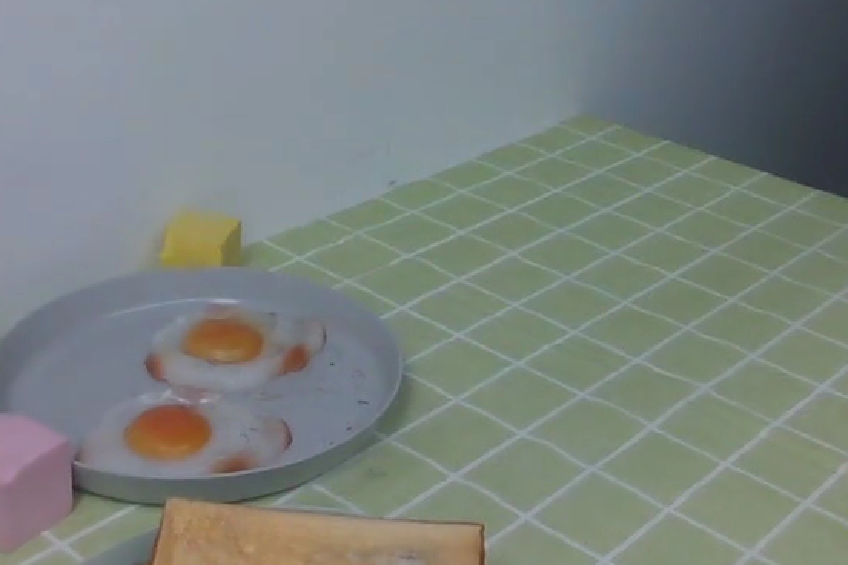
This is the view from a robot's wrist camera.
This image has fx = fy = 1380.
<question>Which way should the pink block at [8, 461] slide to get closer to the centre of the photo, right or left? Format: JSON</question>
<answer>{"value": "right"}</answer>
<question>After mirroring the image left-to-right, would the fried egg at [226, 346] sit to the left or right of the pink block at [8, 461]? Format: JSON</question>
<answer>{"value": "left"}</answer>
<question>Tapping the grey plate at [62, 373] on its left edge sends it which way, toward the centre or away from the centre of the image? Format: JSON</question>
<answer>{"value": "toward the centre"}</answer>
